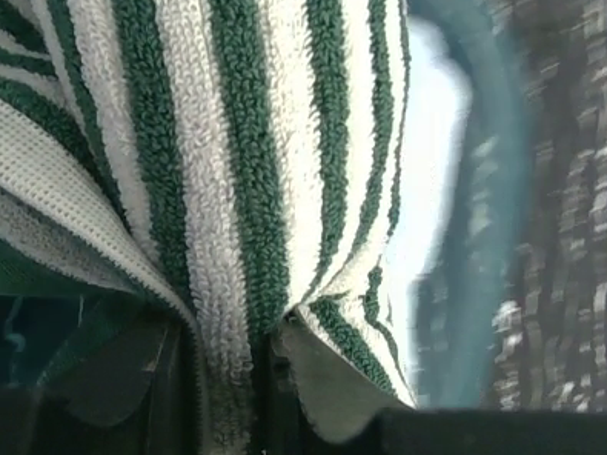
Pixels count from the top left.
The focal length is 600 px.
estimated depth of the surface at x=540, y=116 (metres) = 0.510
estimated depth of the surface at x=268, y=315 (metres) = 0.114
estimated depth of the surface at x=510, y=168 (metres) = 0.304
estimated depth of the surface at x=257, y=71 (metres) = 0.099
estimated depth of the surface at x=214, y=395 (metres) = 0.118
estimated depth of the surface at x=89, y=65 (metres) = 0.099
